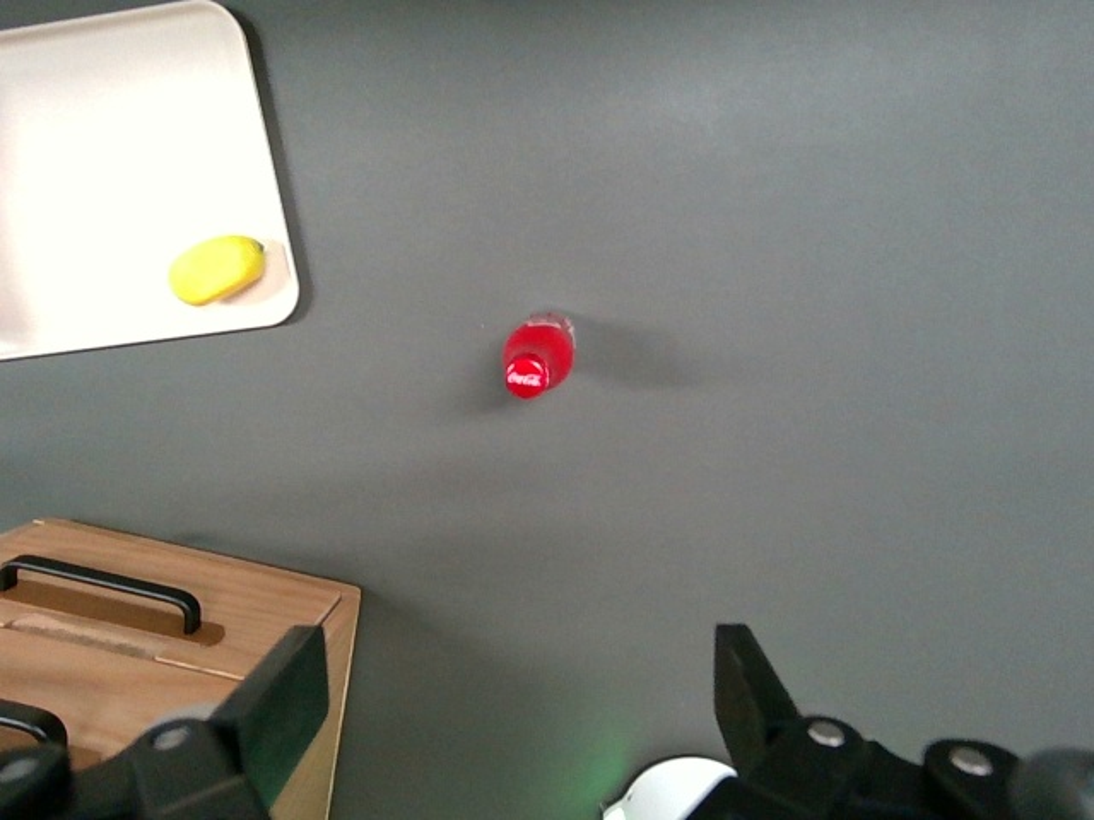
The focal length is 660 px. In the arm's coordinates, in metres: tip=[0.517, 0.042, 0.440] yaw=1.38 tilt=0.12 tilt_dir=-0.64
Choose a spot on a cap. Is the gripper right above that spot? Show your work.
Cap: pixel (525, 369)
Going straight down, the gripper lands at: (569, 363)
Offset right in the image ≈ -0.026 m
Offset up in the image ≈ 0.012 m
Image right, in the arm's axes = (cos(yaw), sin(yaw)) = (cos(1.38), sin(1.38)) = (0.190, 0.982)
Image up, in the arm's axes = (-sin(yaw), cos(yaw)) = (-0.982, 0.190)
Move = offset right · image right + offset up · image up = -0.026 · (0.190, 0.982) + 0.012 · (-0.982, 0.190) = (-0.017, -0.023) m
New position = tip + move = (0.517, 0.042) + (-0.017, -0.023) = (0.500, 0.019) m
Length of the move = √((-0.017)² + (-0.023)²) = 0.029 m
Lined up (within 0.02 m)? 0.029 ≥ 0.02, so no
